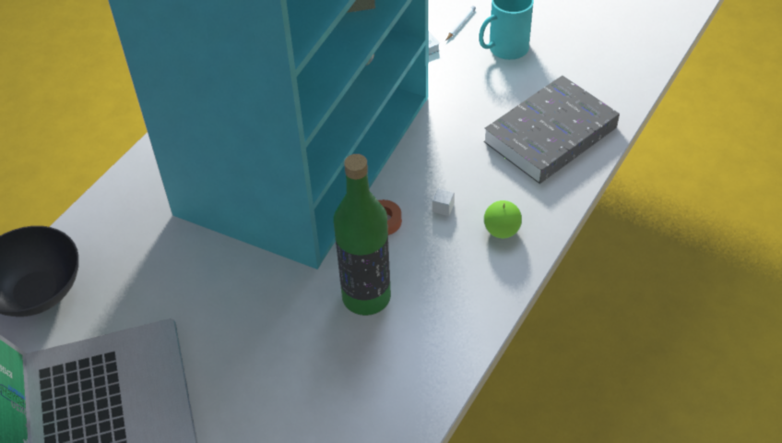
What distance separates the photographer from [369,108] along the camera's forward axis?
1.65m

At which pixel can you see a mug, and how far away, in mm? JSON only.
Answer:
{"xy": [508, 29], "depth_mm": 1875}

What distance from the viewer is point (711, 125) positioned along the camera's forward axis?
2.77 meters

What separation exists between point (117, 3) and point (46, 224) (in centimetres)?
138.7

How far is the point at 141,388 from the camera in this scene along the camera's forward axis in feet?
4.88

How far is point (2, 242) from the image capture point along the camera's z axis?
1620 mm

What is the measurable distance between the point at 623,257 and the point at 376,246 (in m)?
1.20

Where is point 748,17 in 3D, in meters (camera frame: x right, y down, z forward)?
(1.056, -0.601, 3.052)

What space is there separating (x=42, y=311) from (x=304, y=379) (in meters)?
0.41

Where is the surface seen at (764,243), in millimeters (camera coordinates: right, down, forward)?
(911, 53, 2515)

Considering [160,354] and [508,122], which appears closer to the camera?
[160,354]

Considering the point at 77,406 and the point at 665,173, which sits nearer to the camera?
the point at 77,406

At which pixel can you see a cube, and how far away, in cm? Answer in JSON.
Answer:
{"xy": [443, 202], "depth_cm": 167.3}

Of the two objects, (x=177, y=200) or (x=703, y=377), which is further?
(x=703, y=377)

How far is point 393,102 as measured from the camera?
184.9 cm

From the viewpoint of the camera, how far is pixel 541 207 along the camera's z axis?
169.9 cm

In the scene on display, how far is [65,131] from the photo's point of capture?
2.83 m

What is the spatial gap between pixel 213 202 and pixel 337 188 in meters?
0.22

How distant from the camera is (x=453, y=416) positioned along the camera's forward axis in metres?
1.46
